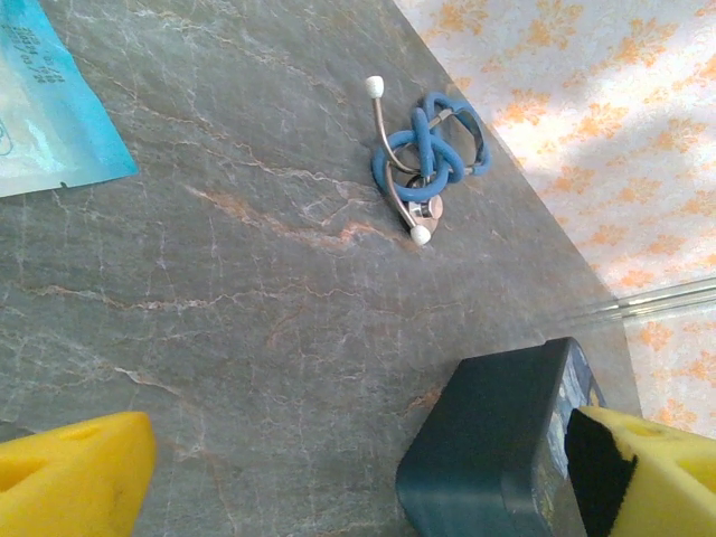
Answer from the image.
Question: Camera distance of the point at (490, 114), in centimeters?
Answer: 53.1 cm

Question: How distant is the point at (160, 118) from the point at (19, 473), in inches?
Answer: 5.9 in

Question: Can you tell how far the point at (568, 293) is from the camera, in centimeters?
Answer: 55.7 cm

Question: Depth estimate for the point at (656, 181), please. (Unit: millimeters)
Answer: 584 mm

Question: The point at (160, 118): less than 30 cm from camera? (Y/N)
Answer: Y

